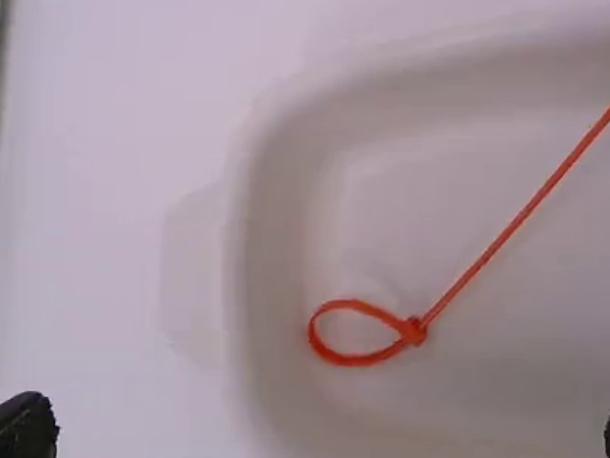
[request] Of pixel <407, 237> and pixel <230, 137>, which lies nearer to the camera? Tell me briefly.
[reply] Pixel <407, 237>, by the look of it.
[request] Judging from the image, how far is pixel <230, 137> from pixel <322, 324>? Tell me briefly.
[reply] Just about 0.090m.
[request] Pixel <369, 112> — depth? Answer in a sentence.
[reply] It's 0.213m away.
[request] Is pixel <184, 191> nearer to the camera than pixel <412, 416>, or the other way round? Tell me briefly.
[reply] Looks like pixel <412, 416>.
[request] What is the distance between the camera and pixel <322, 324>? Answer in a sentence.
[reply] The depth is 0.224m.
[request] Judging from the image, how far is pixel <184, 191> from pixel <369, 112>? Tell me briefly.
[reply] Around 0.092m, point to point.
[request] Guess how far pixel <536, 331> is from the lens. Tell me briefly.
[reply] 0.195m or so.
